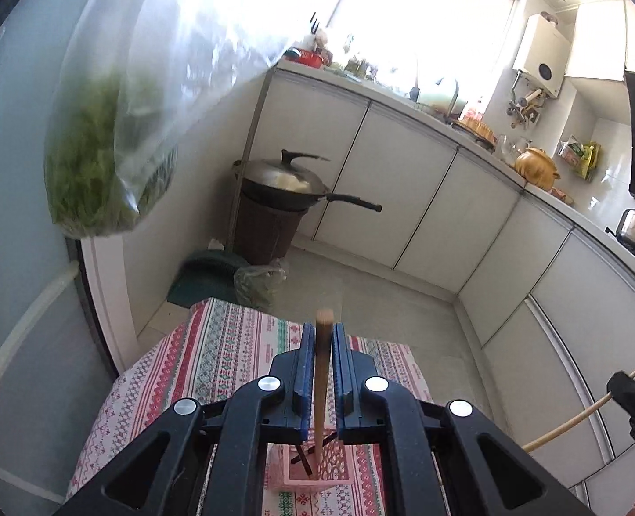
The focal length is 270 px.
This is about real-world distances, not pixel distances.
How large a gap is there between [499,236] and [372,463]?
1192mm

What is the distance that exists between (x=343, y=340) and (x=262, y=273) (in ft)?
2.29

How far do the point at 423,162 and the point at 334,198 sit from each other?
46.2 centimetres

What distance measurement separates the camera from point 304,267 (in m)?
1.19

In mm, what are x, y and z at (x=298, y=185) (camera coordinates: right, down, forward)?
(-61, -229, 829)

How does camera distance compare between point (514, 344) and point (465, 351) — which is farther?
point (465, 351)

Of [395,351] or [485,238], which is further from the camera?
[485,238]

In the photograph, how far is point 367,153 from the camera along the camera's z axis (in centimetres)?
101.3

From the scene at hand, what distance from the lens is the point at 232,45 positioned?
0.407 feet

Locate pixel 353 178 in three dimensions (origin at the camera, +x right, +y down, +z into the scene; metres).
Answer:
(0.145, -0.327, 1.074)

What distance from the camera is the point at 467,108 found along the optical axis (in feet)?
4.28

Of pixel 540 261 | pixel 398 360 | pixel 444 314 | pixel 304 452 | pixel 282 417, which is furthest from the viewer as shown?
pixel 444 314

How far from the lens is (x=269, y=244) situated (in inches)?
37.62

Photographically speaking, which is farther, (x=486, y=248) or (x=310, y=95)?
(x=486, y=248)

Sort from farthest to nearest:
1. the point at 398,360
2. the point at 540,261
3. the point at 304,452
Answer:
the point at 540,261
the point at 398,360
the point at 304,452

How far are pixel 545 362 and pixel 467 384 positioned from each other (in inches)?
14.14

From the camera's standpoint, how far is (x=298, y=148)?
3.382 feet

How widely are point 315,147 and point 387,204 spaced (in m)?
0.39

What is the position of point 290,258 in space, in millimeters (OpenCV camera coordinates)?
(-119, 0, 1214)

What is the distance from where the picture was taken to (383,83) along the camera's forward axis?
1346 mm

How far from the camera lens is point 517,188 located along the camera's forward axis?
98.2 centimetres

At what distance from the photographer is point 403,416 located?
0.06 metres

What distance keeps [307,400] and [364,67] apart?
172.3 cm
